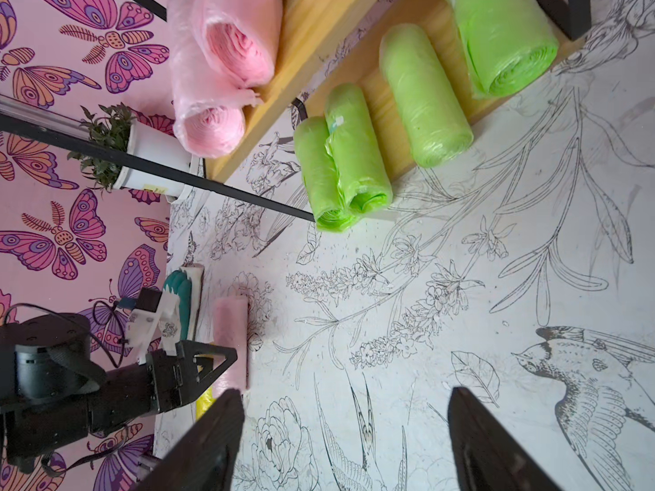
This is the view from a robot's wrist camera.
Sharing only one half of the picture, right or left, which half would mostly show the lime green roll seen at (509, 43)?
right

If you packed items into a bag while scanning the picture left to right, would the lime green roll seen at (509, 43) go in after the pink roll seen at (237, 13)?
yes

